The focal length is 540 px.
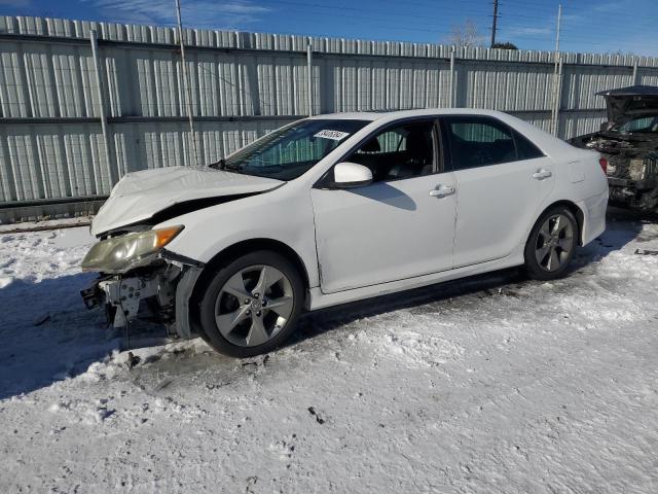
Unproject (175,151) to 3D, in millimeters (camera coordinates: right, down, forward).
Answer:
(-2600, -1609, 9195)

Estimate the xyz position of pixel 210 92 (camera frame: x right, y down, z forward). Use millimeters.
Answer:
(-2036, -2653, 9320)

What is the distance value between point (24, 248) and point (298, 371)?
4675mm

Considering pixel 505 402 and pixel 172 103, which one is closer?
pixel 505 402

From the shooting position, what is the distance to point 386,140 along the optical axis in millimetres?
4512

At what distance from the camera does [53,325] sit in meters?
4.31

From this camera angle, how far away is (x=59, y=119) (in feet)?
27.1

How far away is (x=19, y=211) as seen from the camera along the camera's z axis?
8234 mm

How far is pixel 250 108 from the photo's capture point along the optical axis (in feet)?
31.9

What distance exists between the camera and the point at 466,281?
5383 millimetres

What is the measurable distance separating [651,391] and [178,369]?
297cm

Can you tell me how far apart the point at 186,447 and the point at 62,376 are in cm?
124

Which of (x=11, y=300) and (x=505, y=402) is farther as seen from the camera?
(x=11, y=300)

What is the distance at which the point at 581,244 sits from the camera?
541 cm

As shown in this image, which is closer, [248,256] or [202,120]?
[248,256]

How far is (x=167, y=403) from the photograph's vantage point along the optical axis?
322cm

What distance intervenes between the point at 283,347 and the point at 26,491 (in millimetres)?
1841

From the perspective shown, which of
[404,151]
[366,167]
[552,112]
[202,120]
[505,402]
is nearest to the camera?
[505,402]

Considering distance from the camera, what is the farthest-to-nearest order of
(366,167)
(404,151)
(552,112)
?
(552,112) → (404,151) → (366,167)

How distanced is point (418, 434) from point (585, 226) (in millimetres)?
3423

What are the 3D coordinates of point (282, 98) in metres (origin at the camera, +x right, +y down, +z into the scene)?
(-0.86, -2.72, 9.95)

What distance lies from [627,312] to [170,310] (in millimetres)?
3664

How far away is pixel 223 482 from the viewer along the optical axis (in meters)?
2.55
